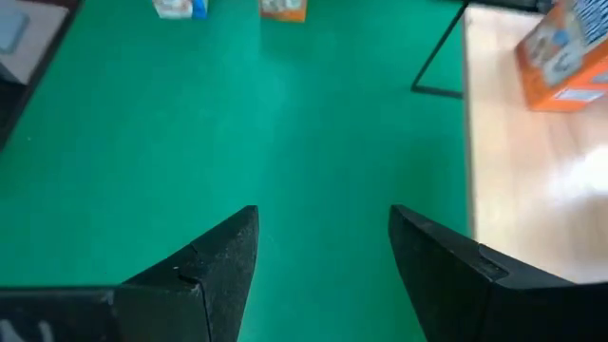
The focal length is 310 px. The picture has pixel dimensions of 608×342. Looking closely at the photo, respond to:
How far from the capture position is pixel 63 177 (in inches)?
14.86

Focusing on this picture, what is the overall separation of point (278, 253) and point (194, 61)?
0.984ft

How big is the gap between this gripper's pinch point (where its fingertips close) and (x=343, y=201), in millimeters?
283

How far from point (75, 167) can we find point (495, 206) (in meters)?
0.46

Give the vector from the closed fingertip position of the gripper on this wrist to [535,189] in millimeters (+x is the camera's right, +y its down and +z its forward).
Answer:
(178, -3, 141)

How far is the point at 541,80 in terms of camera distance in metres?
0.26

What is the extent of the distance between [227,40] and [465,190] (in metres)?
0.40

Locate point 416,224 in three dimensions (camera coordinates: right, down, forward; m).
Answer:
(0.032, 0.015, 0.089)

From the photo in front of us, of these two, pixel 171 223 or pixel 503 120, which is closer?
pixel 503 120

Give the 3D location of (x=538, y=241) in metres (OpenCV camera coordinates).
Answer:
(0.179, 0.054, 0.235)

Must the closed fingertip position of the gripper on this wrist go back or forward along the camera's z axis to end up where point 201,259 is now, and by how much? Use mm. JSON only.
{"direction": "back", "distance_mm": 42}

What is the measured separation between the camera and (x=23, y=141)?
1.282ft

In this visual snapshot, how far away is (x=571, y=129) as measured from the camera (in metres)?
0.27

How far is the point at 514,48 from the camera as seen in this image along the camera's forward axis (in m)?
0.30

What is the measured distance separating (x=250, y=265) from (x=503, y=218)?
0.744ft

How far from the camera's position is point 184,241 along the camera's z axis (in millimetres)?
360

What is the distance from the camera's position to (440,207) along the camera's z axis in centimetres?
39.4

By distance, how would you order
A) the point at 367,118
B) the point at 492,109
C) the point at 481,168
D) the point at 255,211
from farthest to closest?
the point at 367,118 > the point at 492,109 > the point at 481,168 > the point at 255,211

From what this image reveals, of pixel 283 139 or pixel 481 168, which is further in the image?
pixel 283 139

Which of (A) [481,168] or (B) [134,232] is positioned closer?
(A) [481,168]

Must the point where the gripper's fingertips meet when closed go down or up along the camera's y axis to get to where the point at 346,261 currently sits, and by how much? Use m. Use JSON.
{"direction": "down", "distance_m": 0.088}

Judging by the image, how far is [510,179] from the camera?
25.2 centimetres

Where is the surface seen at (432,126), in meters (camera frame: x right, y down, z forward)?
(0.181, -0.062, 0.436)

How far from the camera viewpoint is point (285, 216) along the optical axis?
378mm

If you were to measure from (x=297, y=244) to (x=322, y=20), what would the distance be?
0.35 metres

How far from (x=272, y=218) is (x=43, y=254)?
0.851ft

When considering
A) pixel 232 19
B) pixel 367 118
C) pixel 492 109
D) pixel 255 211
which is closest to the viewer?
pixel 255 211
